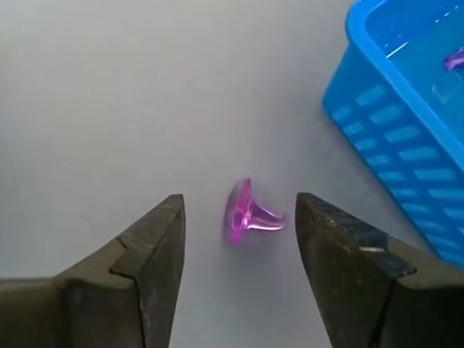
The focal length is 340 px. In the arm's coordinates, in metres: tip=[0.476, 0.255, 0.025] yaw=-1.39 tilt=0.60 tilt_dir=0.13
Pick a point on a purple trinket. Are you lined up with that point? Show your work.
Purple trinket: pixel (248, 213)
Where the gripper would land if it went straight down: (232, 218)
Offset right in the picture ≈ 0.006 m
Offset up in the picture ≈ 0.001 m
Picture right, in the arm's axes = (cos(yaw), sin(yaw)) = (cos(-1.39), sin(-1.39)) = (0.180, -0.984)
Picture up, in the arm's axes = (-sin(yaw), cos(yaw)) = (0.984, 0.180)
Move = offset right × picture right + offset up × picture up = 0.006 × (0.180, -0.984) + 0.001 × (0.984, 0.180) = (0.002, -0.006) m
Goal = tip + move = (0.476, 0.255) + (0.002, -0.006) = (0.478, 0.249) m
Distance to move = √(0.002² + (-0.006)²) = 0.006 m
Lined up (within 0.02 m)? 0.006 < 0.02, so yes
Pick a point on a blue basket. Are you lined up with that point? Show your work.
Blue basket: pixel (440, 127)
Where the gripper would land if it went straight down: (232, 218)
Offset right in the picture ≈ 0.043 m
Offset up in the picture ≈ 0.017 m
Picture right, in the arm's axes = (cos(yaw), sin(yaw)) = (cos(-1.39), sin(-1.39)) = (0.180, -0.984)
Picture up, in the arm's axes = (-sin(yaw), cos(yaw)) = (0.984, 0.180)
Move = offset right × picture right + offset up × picture up = 0.043 × (0.180, -0.984) + 0.017 × (0.984, 0.180) = (0.024, -0.039) m
Goal = tip + move = (0.476, 0.255) + (0.024, -0.039) = (0.500, 0.216) m
Distance to move = √(0.024² + (-0.039)²) = 0.046 m
Lined up (within 0.02 m)? 0.046 ≥ 0.02, so no
